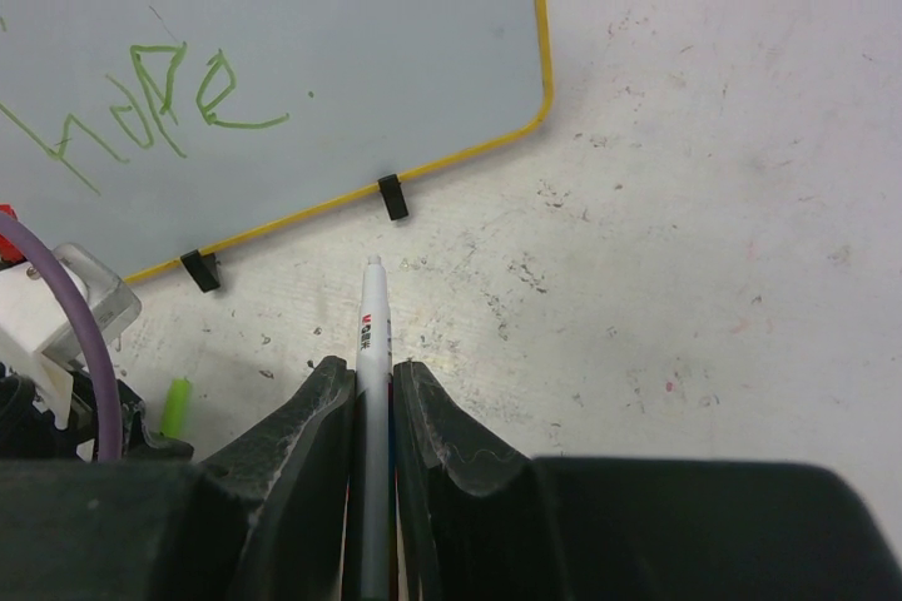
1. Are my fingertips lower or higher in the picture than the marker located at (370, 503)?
The fingertips are higher in the picture.
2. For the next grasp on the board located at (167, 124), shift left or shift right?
My answer: left.
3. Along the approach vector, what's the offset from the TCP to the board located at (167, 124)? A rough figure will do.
Roughly 8 in ahead of the tips.
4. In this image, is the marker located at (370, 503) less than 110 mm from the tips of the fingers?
Yes.
